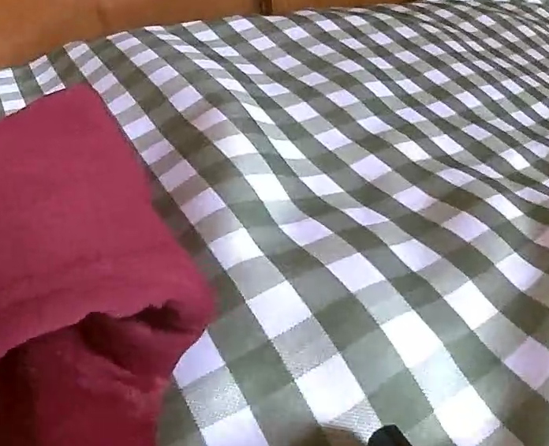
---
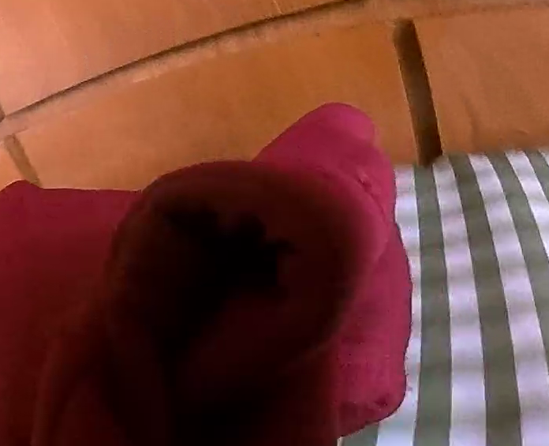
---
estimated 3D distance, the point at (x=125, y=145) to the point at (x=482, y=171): 0.302 meters.
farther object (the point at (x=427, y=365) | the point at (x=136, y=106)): The point at (x=136, y=106).
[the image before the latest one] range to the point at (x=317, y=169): 0.221 meters.
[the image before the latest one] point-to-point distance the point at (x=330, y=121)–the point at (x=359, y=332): 0.145 meters.
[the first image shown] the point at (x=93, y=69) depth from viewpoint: 0.297 meters.
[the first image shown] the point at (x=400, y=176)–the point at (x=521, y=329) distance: 0.097 meters.
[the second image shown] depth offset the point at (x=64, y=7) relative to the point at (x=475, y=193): 0.083 meters.
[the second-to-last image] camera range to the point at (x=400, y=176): 0.220 meters.
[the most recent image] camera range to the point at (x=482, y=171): 0.303 meters.
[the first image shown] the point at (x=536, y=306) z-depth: 0.151 meters.
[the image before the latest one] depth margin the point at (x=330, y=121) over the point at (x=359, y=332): 0.117 meters.
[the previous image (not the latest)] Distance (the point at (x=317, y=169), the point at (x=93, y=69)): 0.174 meters.
